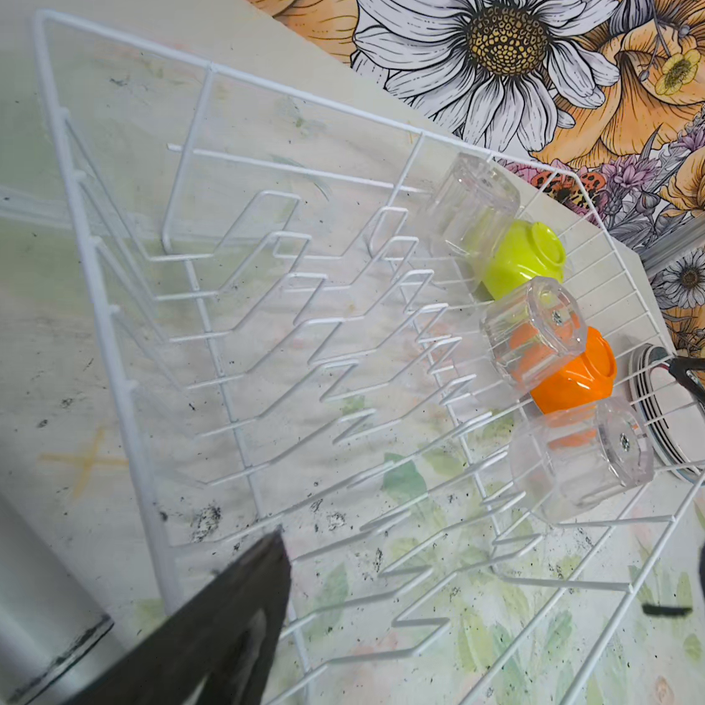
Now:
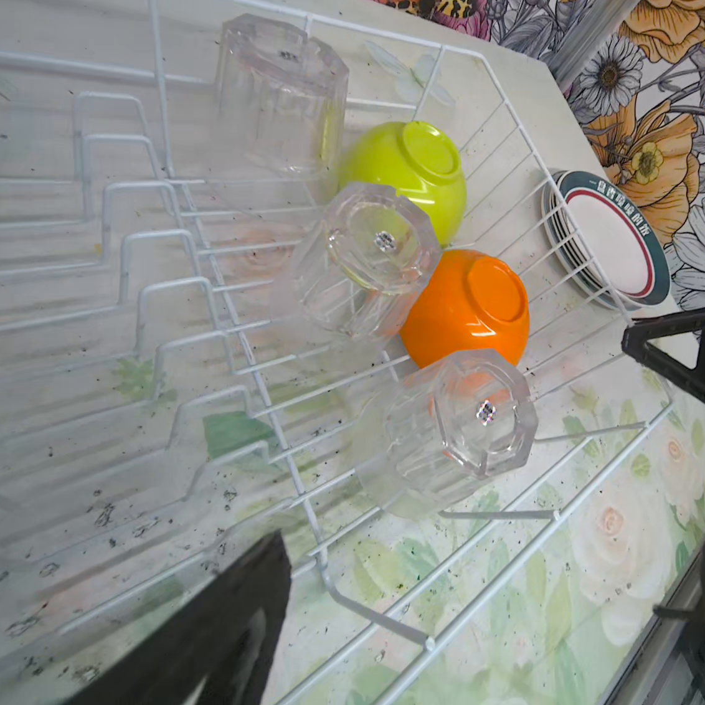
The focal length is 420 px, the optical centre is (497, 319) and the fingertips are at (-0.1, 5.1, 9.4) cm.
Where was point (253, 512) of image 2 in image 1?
[401, 543]
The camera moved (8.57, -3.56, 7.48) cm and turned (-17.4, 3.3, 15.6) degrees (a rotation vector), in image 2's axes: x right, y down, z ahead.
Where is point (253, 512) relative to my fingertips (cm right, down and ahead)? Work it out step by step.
In image 1: (401, 543)
Lens distortion: small
With the camera's turn undone = (401, 543) rotated by (17.4, -3.3, -15.6) degrees = (429, 419)
Parallax in x = 429 - 253 = 176 px
Pixels from centre = 429 - 497 = -68 px
Depth = (focal length · move right - pixels from centre · move ahead) / parallax = (420 · 8.57 - (-68) · 7.48) / 176 = (3599.4 - (-508.64)) / 176 = 4108.04 / 176 = 23.3 cm
Right of the camera ≈ -13.5 cm
Down from the camera ≈ 10.1 cm
From the fingertips = (right, down, depth) - fingertips = (-13.5, 10.1, 23.3) - (-0.1, 5.1, 9.4) = (-13.4, 5.0, 13.9) cm
Between the fingers? no
